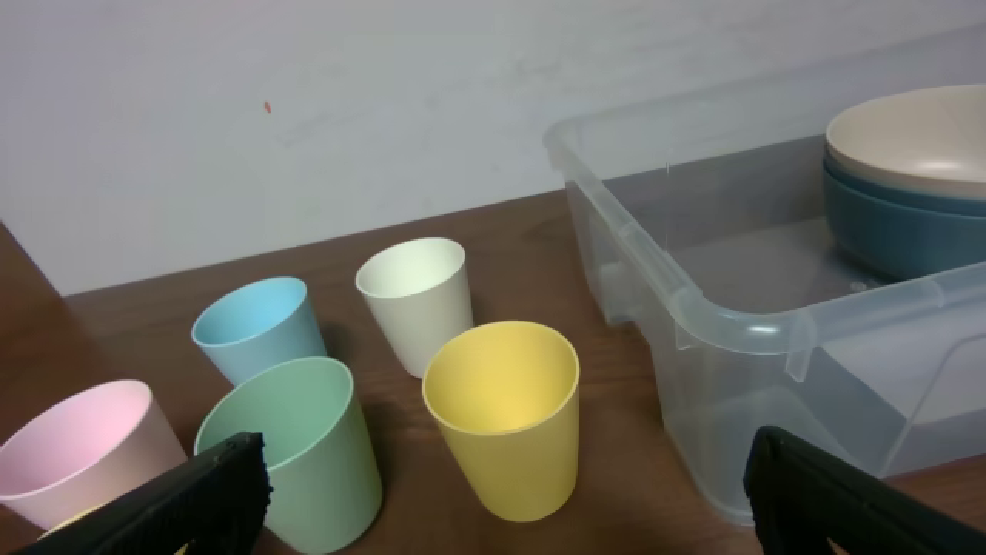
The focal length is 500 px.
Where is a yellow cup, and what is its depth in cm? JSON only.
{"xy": [501, 376], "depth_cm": 28.2}
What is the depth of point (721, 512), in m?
0.239
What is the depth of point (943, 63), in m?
0.377
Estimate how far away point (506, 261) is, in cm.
48.6
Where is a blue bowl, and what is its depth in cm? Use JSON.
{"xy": [912, 241], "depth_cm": 30.7}
